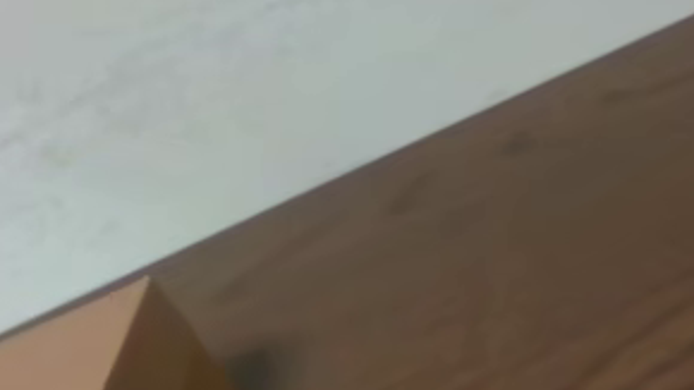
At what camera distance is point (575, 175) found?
0.476 meters

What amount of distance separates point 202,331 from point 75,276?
0.186 m

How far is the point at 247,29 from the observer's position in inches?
22.85

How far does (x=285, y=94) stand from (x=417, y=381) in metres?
0.290

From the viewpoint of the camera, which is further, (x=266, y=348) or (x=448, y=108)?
(x=448, y=108)

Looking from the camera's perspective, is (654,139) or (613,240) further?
(654,139)

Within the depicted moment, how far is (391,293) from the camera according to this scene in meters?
0.459

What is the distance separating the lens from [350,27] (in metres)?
0.585

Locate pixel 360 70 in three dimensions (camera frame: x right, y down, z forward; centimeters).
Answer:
(1.2, -9.3, 59.9)

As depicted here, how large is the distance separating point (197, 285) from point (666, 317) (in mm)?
355

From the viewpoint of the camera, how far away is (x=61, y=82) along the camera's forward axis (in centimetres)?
58.6

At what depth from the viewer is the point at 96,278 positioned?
0.660m

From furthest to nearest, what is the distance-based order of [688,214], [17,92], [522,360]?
[17,92] → [688,214] → [522,360]

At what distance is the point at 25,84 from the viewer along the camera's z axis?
0.585 m

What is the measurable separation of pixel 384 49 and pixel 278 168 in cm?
12.6

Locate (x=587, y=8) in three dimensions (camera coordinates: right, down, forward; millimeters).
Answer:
(184, -141, 590)

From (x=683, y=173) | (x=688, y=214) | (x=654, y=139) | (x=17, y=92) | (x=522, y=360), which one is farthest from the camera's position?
(x=17, y=92)

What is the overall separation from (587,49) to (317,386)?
352 millimetres

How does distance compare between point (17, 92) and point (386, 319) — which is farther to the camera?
point (17, 92)

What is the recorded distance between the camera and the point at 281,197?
2.096 feet

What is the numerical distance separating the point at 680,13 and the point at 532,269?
0.301 meters

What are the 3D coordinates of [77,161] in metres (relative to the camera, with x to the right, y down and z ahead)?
(-0.204, -0.024, 0.614)

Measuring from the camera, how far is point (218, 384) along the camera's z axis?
39.7 centimetres
